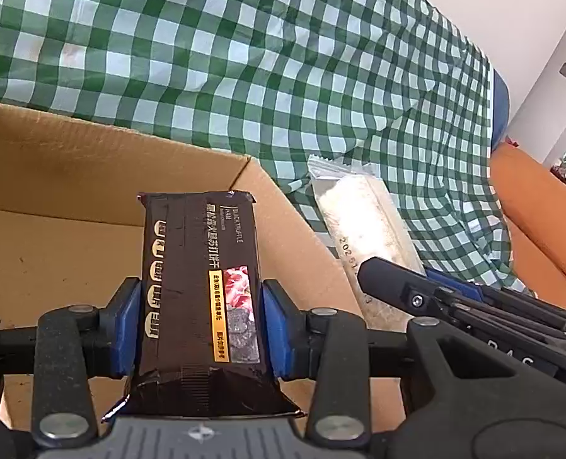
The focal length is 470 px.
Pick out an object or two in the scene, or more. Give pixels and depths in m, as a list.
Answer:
- cardboard box (66, 234): 0.384 m
- dark brown snack pack (198, 292): 0.124 m

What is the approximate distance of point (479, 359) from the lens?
8.5 centimetres

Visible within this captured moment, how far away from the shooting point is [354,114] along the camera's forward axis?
86.9cm

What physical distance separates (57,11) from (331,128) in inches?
20.19

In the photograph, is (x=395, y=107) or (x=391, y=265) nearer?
(x=391, y=265)

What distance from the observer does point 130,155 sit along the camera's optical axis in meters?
0.382

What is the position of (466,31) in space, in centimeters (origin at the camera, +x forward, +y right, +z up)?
(121.5, 55.8, 55.4)

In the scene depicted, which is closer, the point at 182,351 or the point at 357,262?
the point at 182,351

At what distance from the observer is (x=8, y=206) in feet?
1.154

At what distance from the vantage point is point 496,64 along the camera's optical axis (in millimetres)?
1440

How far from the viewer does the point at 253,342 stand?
0.380ft

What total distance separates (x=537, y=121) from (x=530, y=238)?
194.0 centimetres

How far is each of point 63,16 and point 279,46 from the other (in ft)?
1.144

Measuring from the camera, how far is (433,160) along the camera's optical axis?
1131 mm

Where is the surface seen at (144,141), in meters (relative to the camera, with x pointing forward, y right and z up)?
(0.380, -0.117, 0.074)

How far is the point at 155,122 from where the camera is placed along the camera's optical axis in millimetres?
618

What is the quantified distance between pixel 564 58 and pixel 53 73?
10.270 ft

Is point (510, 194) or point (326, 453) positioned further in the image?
point (510, 194)
